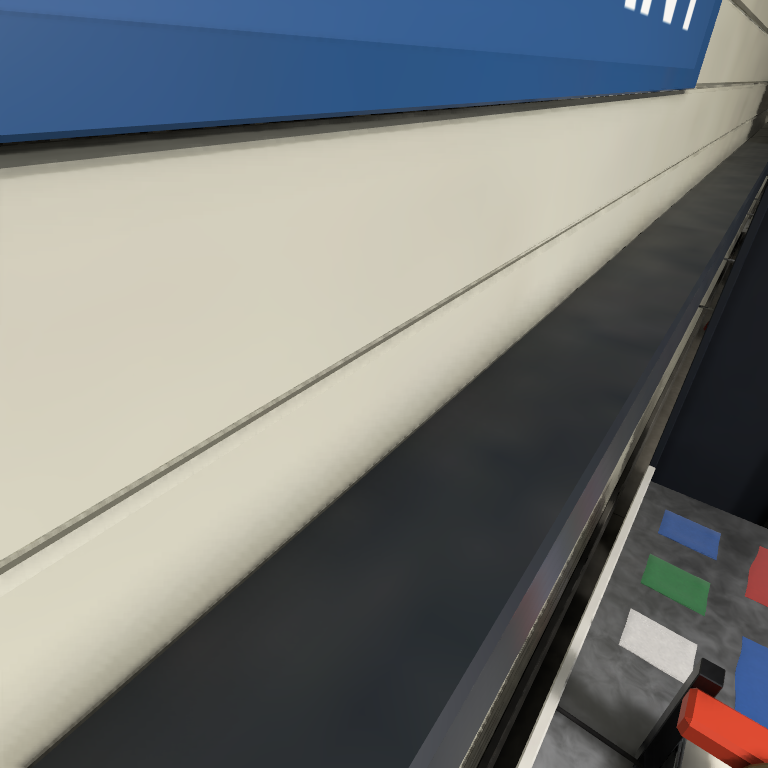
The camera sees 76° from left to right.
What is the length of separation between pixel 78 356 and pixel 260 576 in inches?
4.94

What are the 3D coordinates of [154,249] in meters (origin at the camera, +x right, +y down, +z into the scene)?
(-0.061, -0.036, 0.129)

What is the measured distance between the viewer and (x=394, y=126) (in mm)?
190

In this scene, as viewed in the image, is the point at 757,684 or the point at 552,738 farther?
the point at 757,684

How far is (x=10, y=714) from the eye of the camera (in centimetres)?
14.2

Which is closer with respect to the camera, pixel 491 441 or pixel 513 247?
pixel 491 441

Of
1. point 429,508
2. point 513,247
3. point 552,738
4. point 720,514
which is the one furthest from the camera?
point 720,514

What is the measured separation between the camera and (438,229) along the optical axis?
24.3cm

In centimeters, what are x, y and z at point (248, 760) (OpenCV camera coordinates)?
(-4.2, 11.8, 15.3)

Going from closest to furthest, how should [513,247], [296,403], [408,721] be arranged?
[408,721] < [296,403] < [513,247]

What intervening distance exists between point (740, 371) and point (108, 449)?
2.43m

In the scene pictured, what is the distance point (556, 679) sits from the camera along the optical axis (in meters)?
1.23

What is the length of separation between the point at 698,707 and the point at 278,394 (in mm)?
1097

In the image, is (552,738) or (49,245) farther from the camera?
(552,738)

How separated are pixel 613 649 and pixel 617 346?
1.33 meters

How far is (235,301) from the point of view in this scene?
15.7 cm

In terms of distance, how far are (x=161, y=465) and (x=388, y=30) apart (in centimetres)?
15.7

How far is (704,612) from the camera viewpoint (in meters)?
1.47

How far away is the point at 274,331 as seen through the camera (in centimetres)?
17.6

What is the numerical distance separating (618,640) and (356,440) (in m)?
1.50

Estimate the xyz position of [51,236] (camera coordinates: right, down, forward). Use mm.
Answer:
(-74, -33, 109)

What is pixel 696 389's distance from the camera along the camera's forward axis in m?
2.15

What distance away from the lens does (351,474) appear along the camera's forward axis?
257 millimetres
